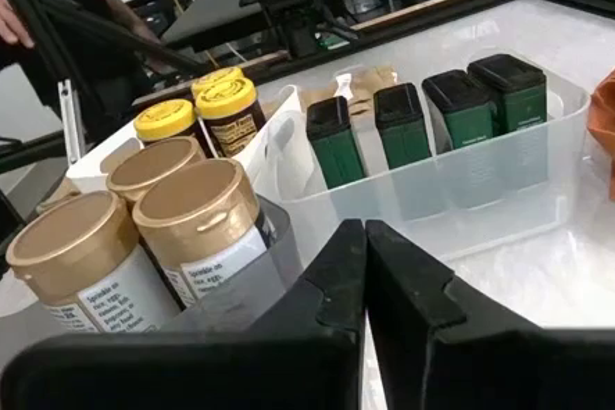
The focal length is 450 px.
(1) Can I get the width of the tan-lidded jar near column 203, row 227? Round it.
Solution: about 5 cm
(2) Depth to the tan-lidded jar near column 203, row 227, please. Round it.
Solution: about 20 cm
